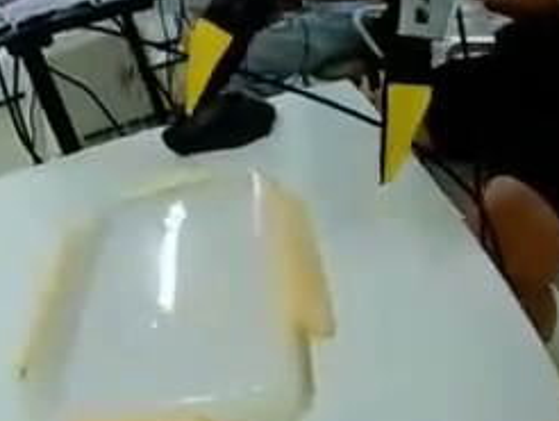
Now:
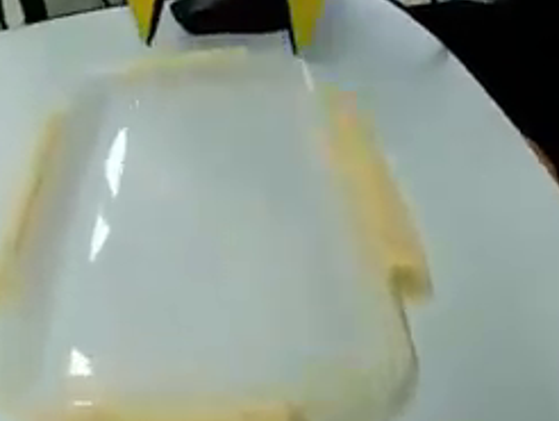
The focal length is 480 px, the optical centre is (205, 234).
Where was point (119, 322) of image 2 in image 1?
[112, 376]
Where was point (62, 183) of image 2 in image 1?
[79, 286]
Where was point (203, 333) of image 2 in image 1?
[165, 378]
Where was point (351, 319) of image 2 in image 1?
[268, 360]
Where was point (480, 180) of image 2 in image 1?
[394, 241]
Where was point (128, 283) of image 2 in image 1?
[119, 350]
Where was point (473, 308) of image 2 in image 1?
[369, 343]
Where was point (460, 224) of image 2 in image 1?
[369, 279]
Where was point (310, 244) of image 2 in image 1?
[245, 311]
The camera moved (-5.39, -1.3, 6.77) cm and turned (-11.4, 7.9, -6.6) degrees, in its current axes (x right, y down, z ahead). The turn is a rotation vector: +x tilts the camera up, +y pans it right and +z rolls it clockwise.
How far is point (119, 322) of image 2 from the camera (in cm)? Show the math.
Same point in image 1: (112, 376)
Lens distortion: too large to triangulate
Depth by eye ≈ 16.3 cm
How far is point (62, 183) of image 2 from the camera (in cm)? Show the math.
Same point in image 1: (79, 286)
Lens distortion: small
Corrected for the turn = (79, 286) rotated by (11.4, -7.9, 6.6) degrees = (5, 171)
Disparity in x = 5 − 62 = -57 px
Pixels from centre = 5 − 205 = -200 px
Depth = (focal length × move right − pixels from centre × move ahead) / disparity = (480 × (-5.39) − (-200) × 6.77) / (-57) = (-2587.2 − (-1354)) / (-57) = -1233.2 / (-57) = 21.6 cm
